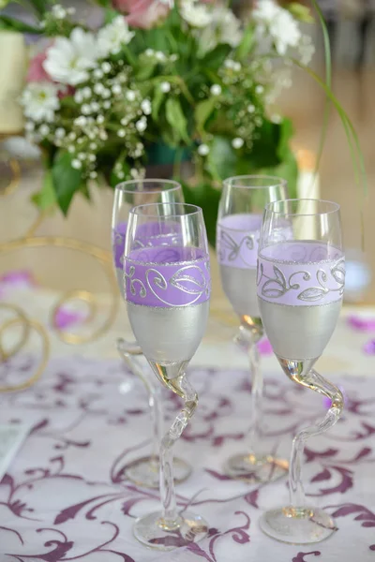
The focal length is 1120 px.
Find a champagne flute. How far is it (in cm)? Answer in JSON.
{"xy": [302, 332], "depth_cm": 71.1}
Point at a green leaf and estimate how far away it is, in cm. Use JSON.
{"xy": [205, 204], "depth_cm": 100.9}
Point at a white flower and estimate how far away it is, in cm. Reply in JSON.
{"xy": [71, 57], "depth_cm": 95.7}
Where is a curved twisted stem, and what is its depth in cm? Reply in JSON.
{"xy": [167, 450], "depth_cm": 74.3}
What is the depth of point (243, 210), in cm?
82.8
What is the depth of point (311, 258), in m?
0.723
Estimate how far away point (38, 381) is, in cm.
99.5
